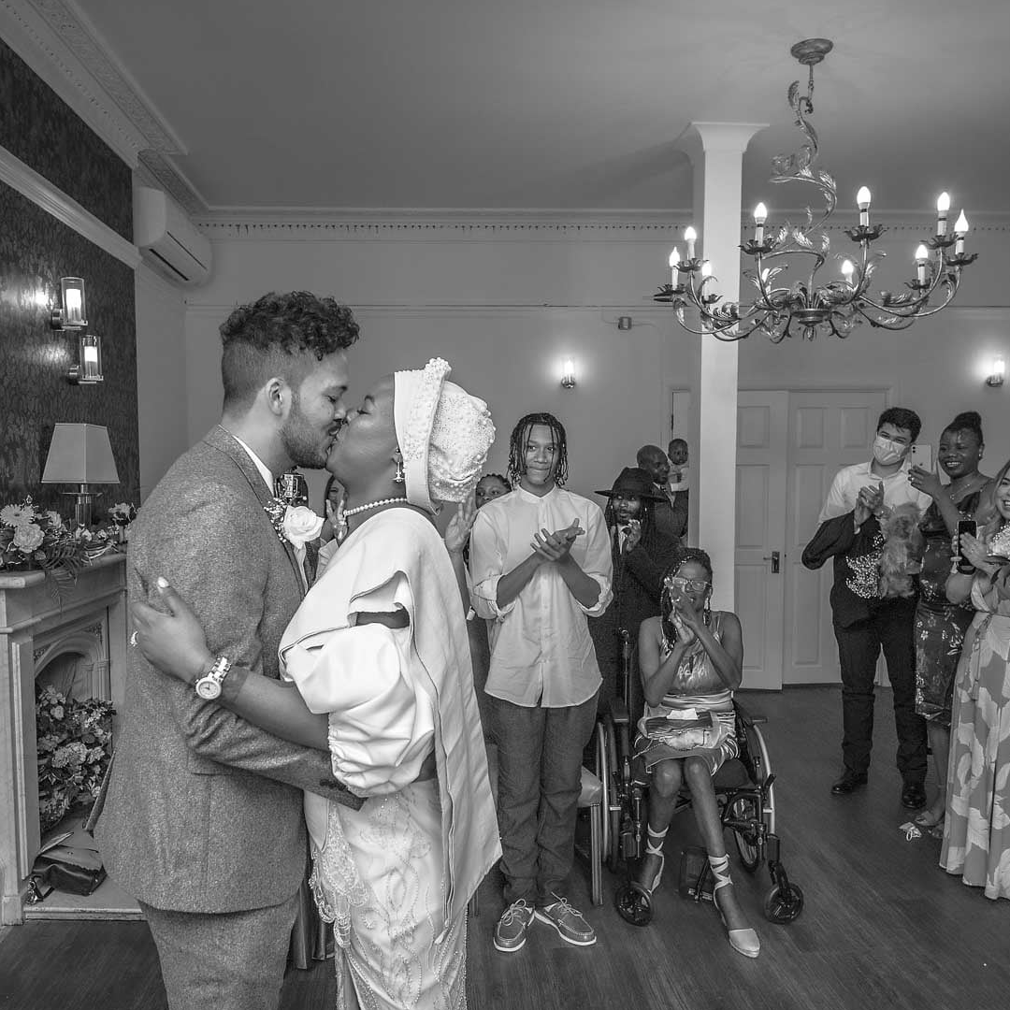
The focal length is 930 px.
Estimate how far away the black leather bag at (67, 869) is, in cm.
346.3
